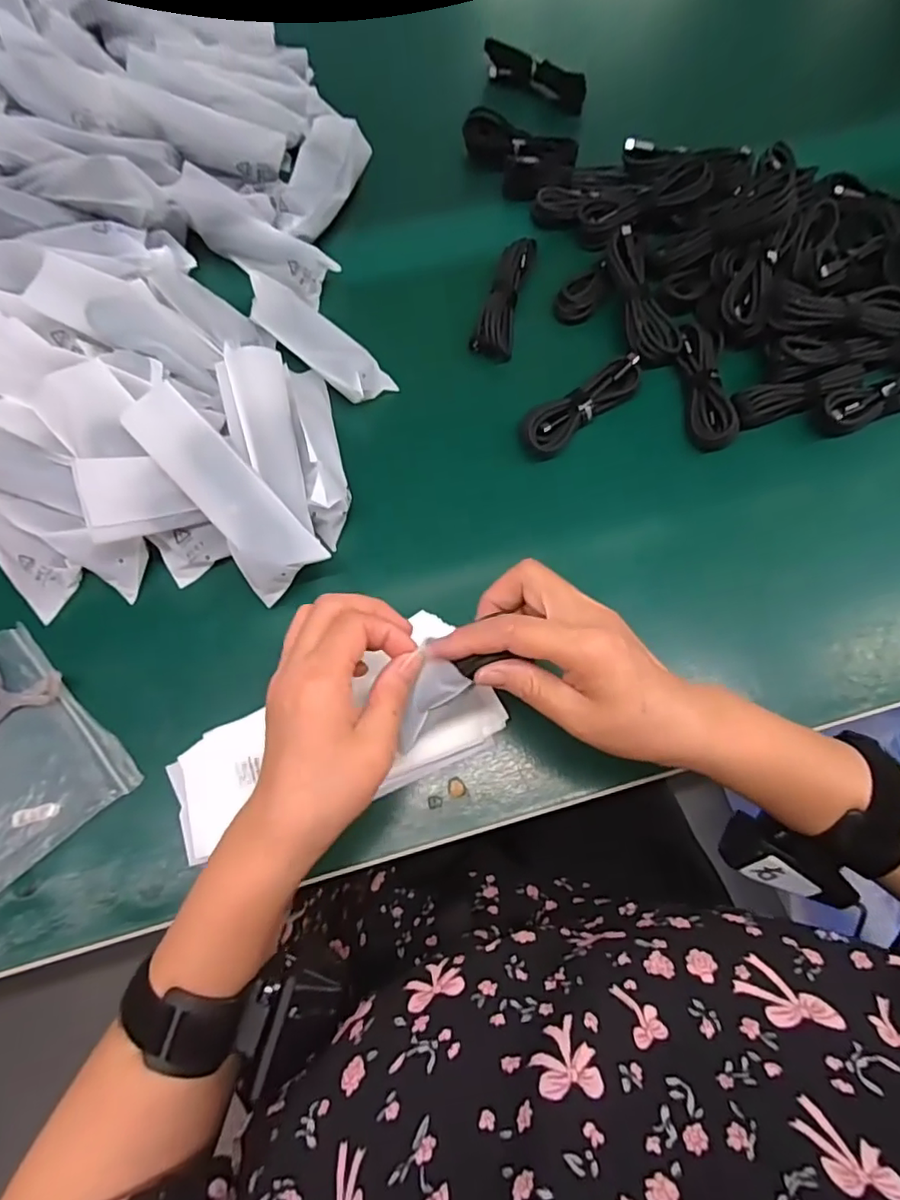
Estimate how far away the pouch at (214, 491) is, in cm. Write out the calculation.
Edge pixels: (142, 397), (295, 576)
Physical size ≈ 15.9 cm
Apparent size = sqrt((295 - 142)^2 + (576 - 397)^2) = 235 px
Focal length ≈ 580 px
Distance from the camera = focal length * physical size / apparent size = 580 * 15.9 / 235 = 39.2 cm
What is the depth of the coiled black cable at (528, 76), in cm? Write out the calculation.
Edge pixels: (484, 51), (586, 91)
Physical size ≈ 10.9 cm
Apparent size = sqrt((586 - 484)^2 + (91 - 51)^2) = 110 px
Distance from the camera = focal length * physical size / apparent size = 580 * 10.9 / 110 = 57.5 cm
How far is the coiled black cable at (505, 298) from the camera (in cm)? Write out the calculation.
Edge pixels: (524, 237), (494, 361)
Physical size ≈ 10.8 cm
Apparent size = sqrt((524 - 494)^2 + (361 - 237)^2) = 128 px
Distance from the camera = focal length * physical size / apparent size = 580 * 10.8 / 128 = 48.9 cm
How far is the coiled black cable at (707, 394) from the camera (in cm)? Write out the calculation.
Edge pixels: (691, 322), (717, 451)
Physical size ≈ 10.5 cm
Apparent size = sqrt((717 - 691)^2 + (451 - 322)^2) = 132 px
Distance from the camera = focal length * physical size / apparent size = 580 * 10.5 / 132 = 46.1 cm
